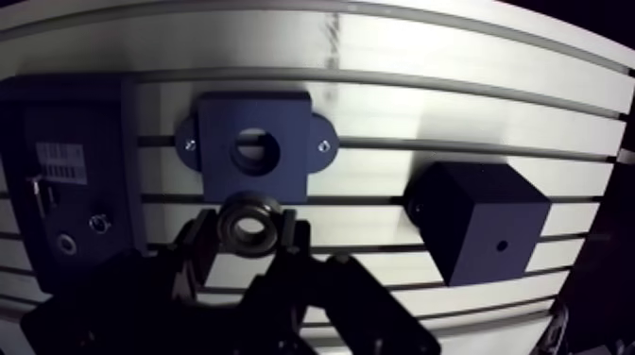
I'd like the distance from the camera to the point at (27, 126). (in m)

0.229 m.

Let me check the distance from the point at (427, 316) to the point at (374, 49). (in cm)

29.4 cm.

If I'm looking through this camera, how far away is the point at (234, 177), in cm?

24.8 cm.

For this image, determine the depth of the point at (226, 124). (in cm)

23.1 cm.

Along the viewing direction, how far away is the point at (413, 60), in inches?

9.6 in.

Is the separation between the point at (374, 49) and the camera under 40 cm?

Yep.

